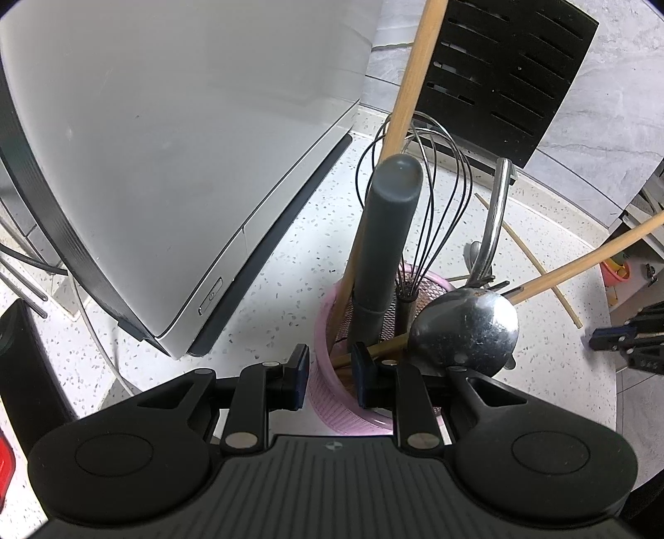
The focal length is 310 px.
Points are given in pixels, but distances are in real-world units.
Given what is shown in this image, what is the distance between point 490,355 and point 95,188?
0.482 feet

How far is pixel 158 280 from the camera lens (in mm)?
133

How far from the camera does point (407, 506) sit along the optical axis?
42mm

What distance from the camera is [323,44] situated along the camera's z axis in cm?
18.6

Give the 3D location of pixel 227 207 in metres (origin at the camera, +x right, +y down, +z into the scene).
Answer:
(-0.064, -0.041, 0.175)

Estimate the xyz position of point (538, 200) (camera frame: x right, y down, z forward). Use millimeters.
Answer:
(302, -112, 372)

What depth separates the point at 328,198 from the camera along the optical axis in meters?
0.326

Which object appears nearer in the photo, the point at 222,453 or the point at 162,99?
the point at 222,453

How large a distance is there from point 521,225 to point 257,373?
403 mm

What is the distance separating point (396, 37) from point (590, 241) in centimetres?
42.4

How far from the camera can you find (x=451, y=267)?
29.8cm

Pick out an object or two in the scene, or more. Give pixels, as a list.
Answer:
- pink mesh utensil holder (328,382)

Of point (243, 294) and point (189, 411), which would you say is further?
point (243, 294)

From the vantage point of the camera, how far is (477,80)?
0.853ft

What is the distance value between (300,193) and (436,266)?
0.160 meters

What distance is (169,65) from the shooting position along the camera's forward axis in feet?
0.258

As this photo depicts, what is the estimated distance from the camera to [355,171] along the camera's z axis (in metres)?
0.361

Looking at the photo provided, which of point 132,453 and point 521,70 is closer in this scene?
point 132,453
